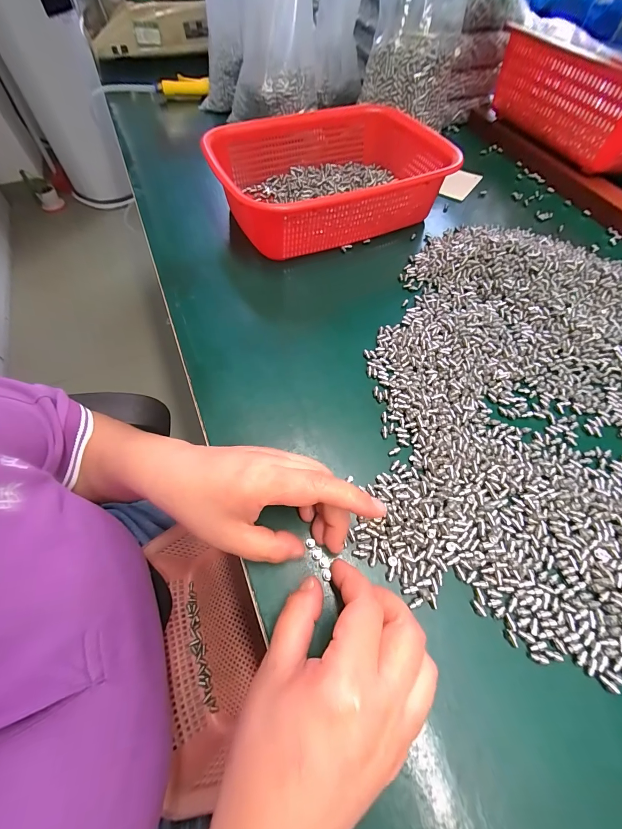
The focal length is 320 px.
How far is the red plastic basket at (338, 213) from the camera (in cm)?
42.0
